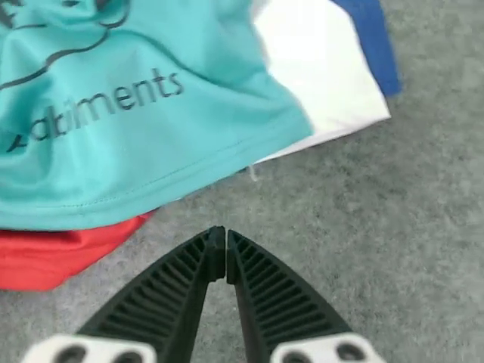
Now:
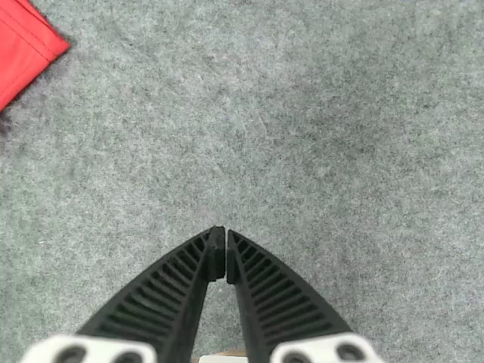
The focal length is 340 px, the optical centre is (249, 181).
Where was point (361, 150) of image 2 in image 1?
[392, 191]
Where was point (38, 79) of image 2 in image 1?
hidden
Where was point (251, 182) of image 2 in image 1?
[280, 206]
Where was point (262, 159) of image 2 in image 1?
[293, 185]
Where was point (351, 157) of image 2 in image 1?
[381, 196]
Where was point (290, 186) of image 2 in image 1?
[318, 215]
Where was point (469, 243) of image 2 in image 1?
out of view
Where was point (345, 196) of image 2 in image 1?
[370, 233]
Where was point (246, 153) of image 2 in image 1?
[279, 177]
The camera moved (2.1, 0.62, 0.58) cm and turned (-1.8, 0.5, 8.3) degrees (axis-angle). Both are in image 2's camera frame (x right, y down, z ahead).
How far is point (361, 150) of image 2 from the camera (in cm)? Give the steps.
Same point in image 1: (392, 191)
Lens distortion: small
Corrected for the turn = (392, 191) rotated by (1.8, -0.5, -8.3) degrees = (388, 160)
Disparity in x = 388 − 361 = 27 px
Pixels from centre = 388 − 249 = 139 px
Depth = (focal length × move right − pixels from centre × move ahead) / disparity = (340 × 2.1 − 139 × 0.58) / 27 = (714 − 80.62) / 27 = 633.38 / 27 = 23.5 cm
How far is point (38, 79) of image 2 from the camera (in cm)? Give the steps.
Same point in image 1: hidden, so can't triangulate
Estimated depth ≈ 24.0 cm
